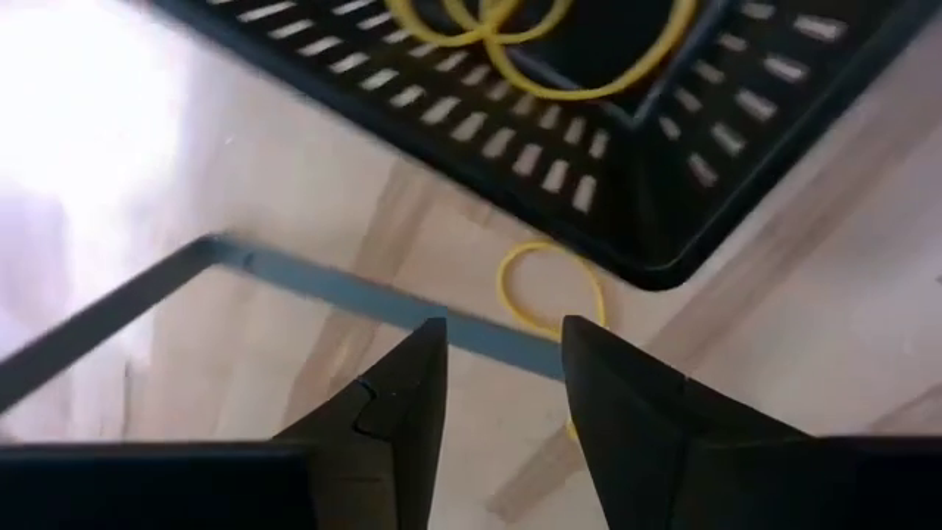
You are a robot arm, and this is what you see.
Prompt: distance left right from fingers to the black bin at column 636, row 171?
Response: right 0.028 metres

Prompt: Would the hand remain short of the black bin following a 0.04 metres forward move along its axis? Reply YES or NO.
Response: NO

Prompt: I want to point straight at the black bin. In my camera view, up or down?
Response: up

